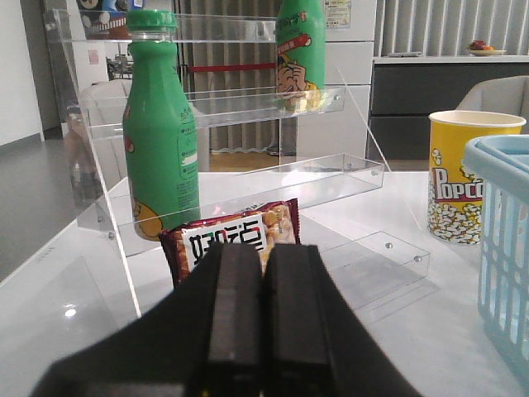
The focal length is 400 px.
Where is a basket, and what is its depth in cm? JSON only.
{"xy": [503, 240], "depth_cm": 35.1}
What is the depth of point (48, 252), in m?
0.583
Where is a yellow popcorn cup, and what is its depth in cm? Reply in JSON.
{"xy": [464, 177], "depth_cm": 54.9}
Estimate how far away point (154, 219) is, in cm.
36.9
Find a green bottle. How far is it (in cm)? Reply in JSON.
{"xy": [161, 141], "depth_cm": 35.9}
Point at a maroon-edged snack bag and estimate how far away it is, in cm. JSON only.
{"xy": [238, 234], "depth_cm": 37.1}
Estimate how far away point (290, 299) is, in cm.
8.7
